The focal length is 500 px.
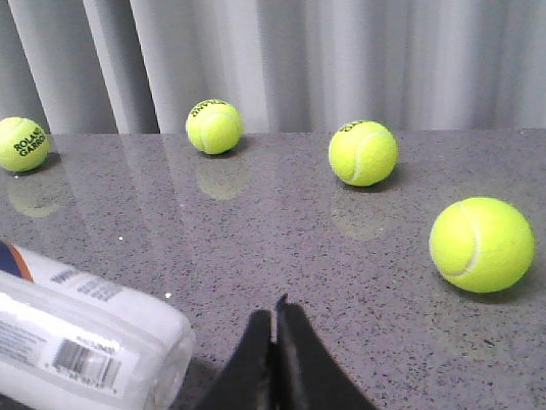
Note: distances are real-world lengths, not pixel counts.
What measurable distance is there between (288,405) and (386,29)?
22.58 inches

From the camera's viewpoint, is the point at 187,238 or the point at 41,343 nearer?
the point at 41,343

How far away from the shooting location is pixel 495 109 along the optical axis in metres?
0.62

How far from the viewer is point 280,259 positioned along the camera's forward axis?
409 millimetres

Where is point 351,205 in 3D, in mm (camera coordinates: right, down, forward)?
(74, 0, 472)

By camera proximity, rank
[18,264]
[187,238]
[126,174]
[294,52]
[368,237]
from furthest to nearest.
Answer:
[294,52]
[126,174]
[187,238]
[368,237]
[18,264]

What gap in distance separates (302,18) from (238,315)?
0.41 meters

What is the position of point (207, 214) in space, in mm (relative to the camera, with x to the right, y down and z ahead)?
(-64, 9, 488)

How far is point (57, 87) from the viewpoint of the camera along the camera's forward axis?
713 mm

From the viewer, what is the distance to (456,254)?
32.7 centimetres

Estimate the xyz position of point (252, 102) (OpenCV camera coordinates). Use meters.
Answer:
(-0.027, -0.136, 0.662)

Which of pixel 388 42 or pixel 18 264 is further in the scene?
pixel 388 42

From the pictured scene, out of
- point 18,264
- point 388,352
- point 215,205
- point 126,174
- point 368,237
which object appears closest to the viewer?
point 18,264

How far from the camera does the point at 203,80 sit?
2.246ft

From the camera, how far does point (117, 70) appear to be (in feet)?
2.24

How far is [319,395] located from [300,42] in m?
0.60

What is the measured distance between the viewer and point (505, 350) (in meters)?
0.30

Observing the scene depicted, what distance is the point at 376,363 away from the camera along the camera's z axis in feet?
0.99

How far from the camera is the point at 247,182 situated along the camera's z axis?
1.778 feet

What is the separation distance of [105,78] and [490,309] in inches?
22.48

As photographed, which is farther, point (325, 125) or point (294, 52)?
point (325, 125)

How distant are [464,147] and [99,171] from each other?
1.410ft

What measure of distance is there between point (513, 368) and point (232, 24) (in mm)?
493
